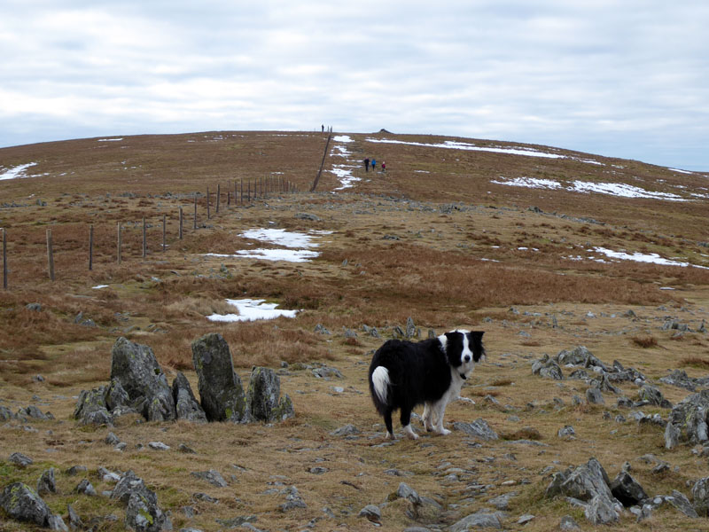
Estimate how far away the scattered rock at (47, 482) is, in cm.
630.5
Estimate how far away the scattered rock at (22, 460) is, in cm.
704.3
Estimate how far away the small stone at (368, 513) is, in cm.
646.9
